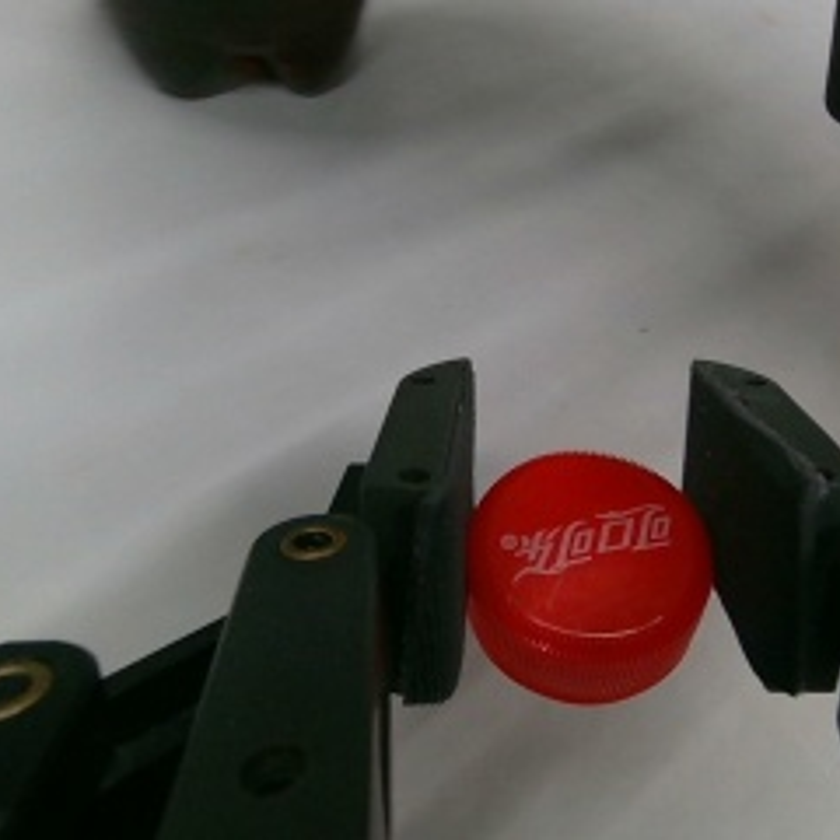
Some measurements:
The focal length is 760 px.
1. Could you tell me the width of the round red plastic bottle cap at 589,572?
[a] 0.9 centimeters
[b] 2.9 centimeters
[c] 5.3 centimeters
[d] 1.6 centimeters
[b] 2.9 centimeters
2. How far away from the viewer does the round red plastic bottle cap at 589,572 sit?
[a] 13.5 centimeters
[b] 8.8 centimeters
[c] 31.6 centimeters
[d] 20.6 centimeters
[b] 8.8 centimeters
